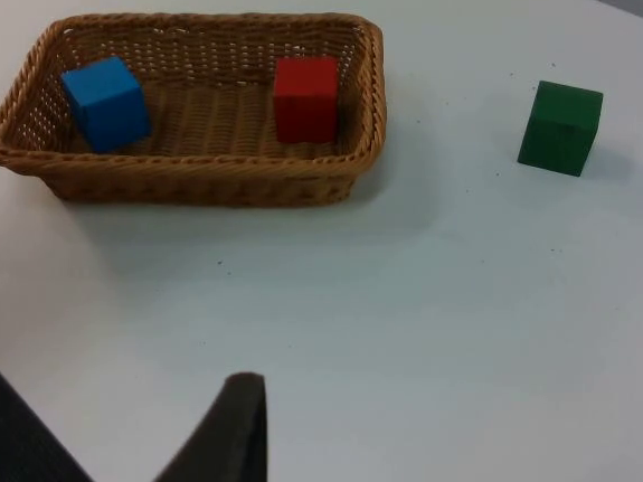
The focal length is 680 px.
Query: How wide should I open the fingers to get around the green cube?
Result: 5.0 cm
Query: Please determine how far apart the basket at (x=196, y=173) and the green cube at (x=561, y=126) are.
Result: 28.0 cm
